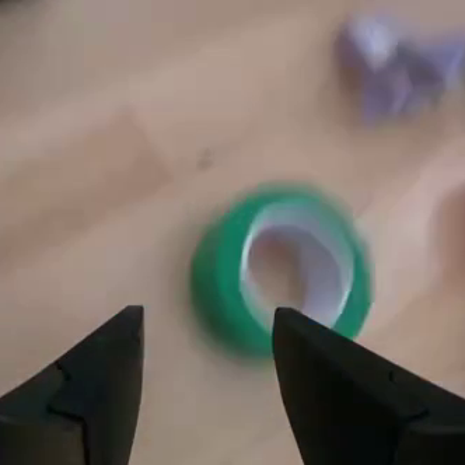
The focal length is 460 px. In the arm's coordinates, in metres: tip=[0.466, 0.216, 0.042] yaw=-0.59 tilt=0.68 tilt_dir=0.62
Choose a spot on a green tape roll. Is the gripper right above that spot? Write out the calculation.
Green tape roll: pixel (283, 210)
Spot straight below the gripper: (159, 345)
Error right in the image ≈ 0.039 m
Error up in the image ≈ 0.046 m
Image right, in the arm's axes = (cos(yaw), sin(yaw)) = (cos(-0.59), sin(-0.59)) = (0.831, -0.556)
Image up, in the arm's axes = (-sin(yaw), cos(yaw)) = (0.556, 0.831)
Move = error right * image right + error up * image up = 0.039 * (0.831, -0.556) + 0.046 * (0.556, 0.831) = (0.058, 0.017) m
New position = tip + move = (0.466, 0.216) + (0.058, 0.017) = (0.524, 0.233) m
Distance to move = sqrt(0.058^2 + 0.017^2) = 0.060 m
Lined up (within 0.02 m)? 0.060 >= 0.02, so no
